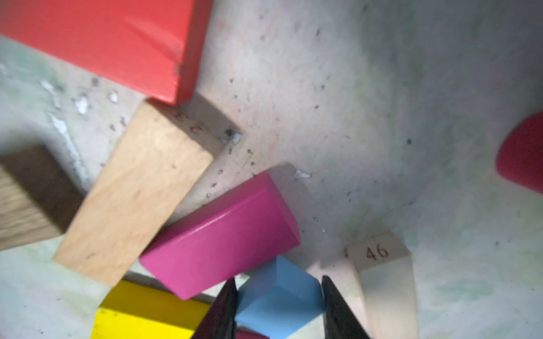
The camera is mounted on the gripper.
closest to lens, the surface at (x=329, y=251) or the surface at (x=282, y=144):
The surface at (x=282, y=144).
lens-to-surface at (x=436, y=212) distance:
9 cm.
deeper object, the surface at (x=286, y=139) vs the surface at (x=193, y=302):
The surface at (x=193, y=302).
